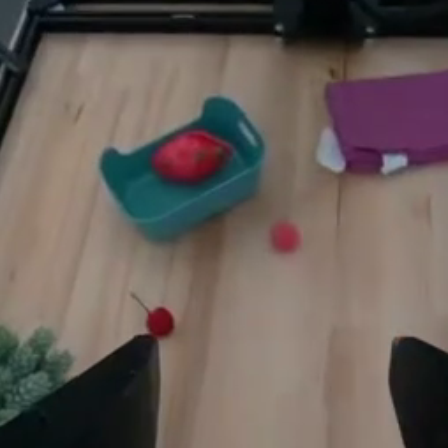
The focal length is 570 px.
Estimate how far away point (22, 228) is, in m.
0.599
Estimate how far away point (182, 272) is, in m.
0.560
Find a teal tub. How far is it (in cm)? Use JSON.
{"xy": [216, 194], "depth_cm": 53.3}
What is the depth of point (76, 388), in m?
0.082
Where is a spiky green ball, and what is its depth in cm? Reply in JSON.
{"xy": [0, 371], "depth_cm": 39.6}
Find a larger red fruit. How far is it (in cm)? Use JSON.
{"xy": [193, 156], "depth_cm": 57.7}
